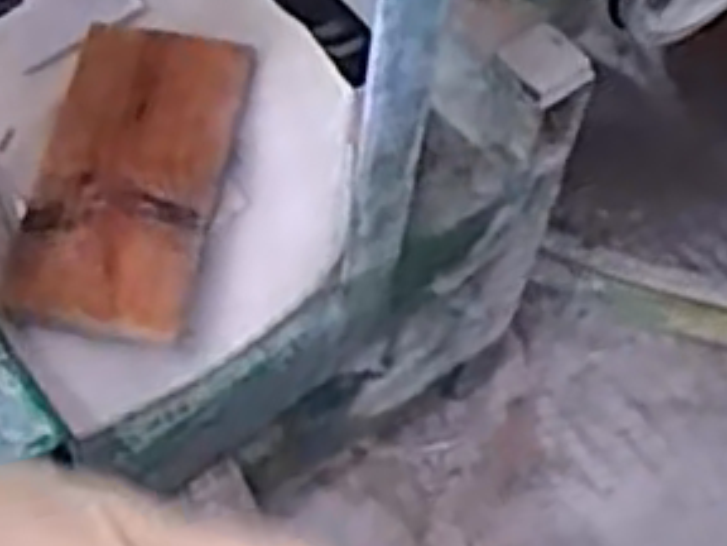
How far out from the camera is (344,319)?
3.407 ft

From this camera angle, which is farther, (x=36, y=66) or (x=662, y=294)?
(x=662, y=294)

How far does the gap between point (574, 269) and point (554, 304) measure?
39mm

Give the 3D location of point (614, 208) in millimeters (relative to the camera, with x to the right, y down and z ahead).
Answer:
(245, -64, 1517)

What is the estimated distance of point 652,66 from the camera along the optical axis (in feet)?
5.14

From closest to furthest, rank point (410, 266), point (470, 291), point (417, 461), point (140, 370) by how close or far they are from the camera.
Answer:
point (140, 370) → point (410, 266) → point (470, 291) → point (417, 461)

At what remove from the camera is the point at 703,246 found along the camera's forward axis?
1513 millimetres

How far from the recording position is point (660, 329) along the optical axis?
1.47 metres

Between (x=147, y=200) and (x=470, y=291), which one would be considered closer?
(x=147, y=200)

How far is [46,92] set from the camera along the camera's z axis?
1058mm

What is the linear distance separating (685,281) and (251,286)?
2.034 feet

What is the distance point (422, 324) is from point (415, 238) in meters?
0.18

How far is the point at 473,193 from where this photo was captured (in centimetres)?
107.9

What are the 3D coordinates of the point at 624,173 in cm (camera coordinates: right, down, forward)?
(26.0, -10.0, 154.3)

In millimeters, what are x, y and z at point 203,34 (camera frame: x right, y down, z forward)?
(-116, -172, 1092)

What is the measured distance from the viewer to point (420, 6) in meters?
0.79

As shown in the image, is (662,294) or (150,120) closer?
(150,120)

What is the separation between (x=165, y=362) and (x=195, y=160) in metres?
0.14

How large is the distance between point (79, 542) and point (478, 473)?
0.91 m

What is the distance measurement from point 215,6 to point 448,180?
0.21 m

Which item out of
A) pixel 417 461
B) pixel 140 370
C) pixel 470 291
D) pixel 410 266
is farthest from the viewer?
pixel 417 461

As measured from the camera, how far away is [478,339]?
128.2 centimetres

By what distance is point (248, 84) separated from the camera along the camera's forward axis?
1068 millimetres
